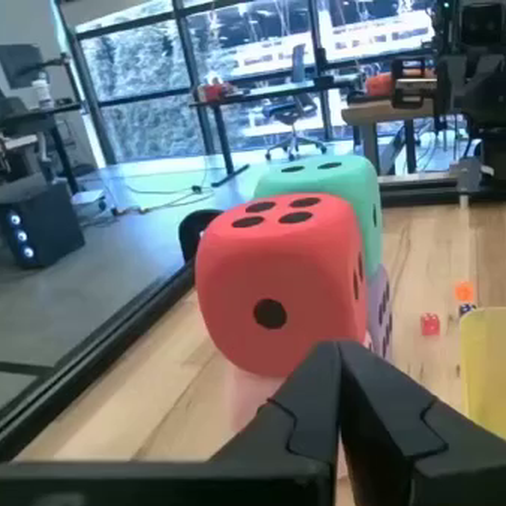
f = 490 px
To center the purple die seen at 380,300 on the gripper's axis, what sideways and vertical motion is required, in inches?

Right 2 inches and down 3 inches.

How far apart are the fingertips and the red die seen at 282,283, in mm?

126 millimetres.

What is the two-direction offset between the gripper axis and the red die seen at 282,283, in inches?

Left 1 inch and down 1 inch.

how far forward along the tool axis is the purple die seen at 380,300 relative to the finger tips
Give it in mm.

233 millimetres.

